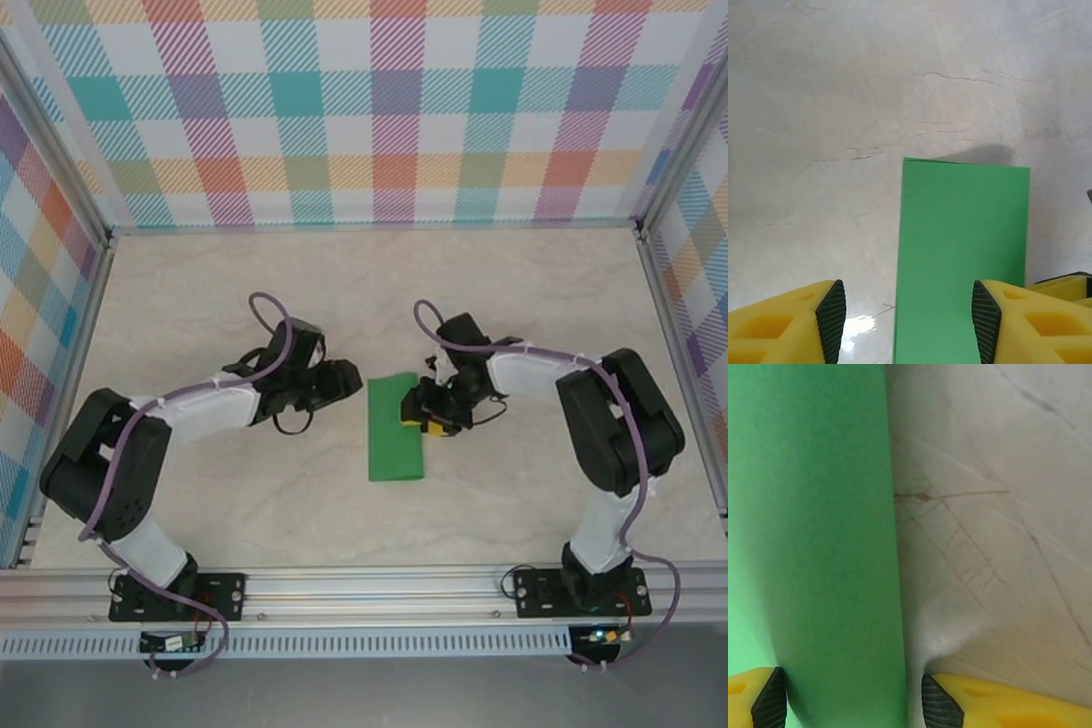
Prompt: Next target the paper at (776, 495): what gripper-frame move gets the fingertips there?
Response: Left by 1.6 cm / up by 4.6 cm / forward by 0.2 cm.

